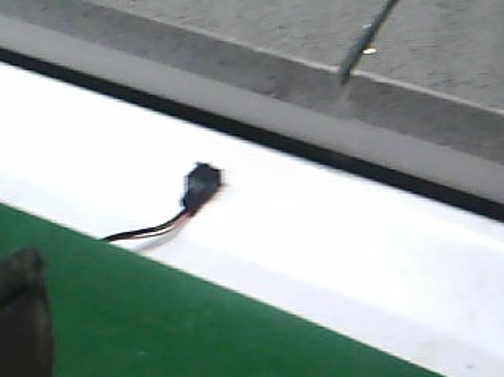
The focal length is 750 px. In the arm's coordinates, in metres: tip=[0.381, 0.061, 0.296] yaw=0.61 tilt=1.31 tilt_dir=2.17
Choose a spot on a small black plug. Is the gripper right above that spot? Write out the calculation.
Small black plug: pixel (203, 179)
Going straight down, the gripper lands: below the picture
Gap right in the picture ≈ -0.053 m
Gap up in the picture ≈ 0.309 m
Picture right, in the arm's axes = (cos(yaw), sin(yaw)) = (cos(0.61), sin(0.61)) = (0.820, 0.573)
Picture up, in the arm's axes = (-sin(yaw), cos(yaw)) = (-0.573, 0.820)
Move = gap right × picture right + gap up × picture up = -0.053 × (0.820, 0.573) + 0.309 × (-0.573, 0.820) = (-0.221, 0.223) m
Goal = tip + move = (0.381, 0.061) + (-0.221, 0.223) = (0.160, 0.284) m
Distance to move = √((-0.221)² + 0.223²) = 0.314 m
Lined up (within 0.02 m)? 0.314 ≥ 0.02, so no
